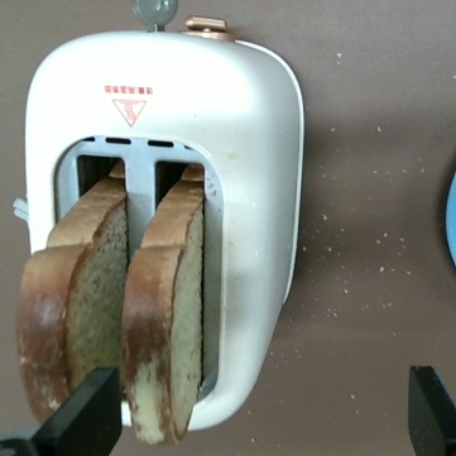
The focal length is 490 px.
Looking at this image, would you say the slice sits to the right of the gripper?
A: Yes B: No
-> B: No
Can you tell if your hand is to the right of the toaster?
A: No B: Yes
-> B: Yes
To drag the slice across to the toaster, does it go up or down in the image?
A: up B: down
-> A: up
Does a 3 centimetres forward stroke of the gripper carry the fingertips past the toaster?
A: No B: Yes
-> A: No
